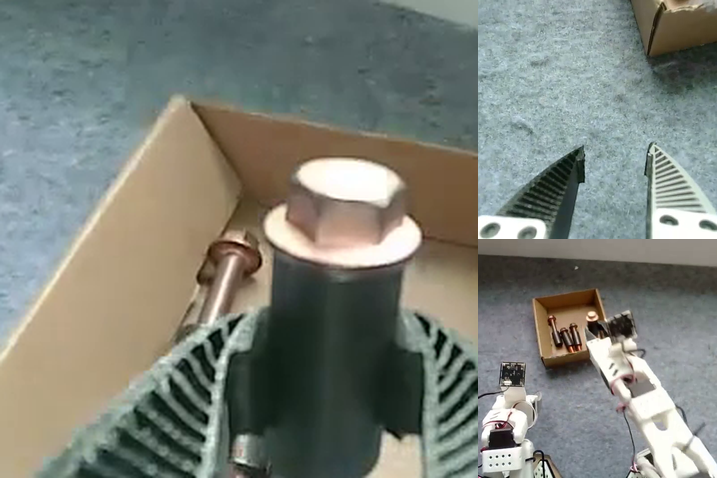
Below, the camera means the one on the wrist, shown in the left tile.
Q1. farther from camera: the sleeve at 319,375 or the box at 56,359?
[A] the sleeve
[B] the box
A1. [B] the box

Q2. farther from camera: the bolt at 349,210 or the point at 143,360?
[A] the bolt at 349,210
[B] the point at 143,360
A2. [B] the point at 143,360

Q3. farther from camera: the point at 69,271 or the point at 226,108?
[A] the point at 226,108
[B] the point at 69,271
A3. [A] the point at 226,108

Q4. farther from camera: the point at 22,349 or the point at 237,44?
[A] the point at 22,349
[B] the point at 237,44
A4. [B] the point at 237,44

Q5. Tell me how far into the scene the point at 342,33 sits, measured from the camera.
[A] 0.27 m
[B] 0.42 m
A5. [B] 0.42 m

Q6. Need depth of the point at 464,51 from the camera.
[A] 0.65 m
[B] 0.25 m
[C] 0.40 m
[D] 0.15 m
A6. [C] 0.40 m

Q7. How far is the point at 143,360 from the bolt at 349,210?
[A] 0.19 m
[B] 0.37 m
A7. [A] 0.19 m

